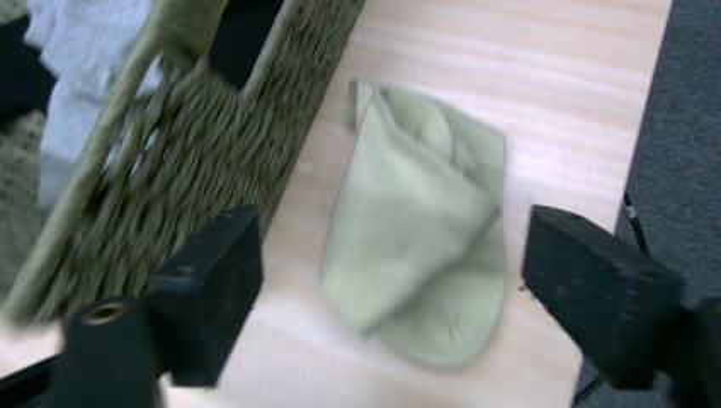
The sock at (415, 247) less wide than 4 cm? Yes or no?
no

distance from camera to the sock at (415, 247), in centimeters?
15.4 cm

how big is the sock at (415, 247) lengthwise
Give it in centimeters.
13.4 cm

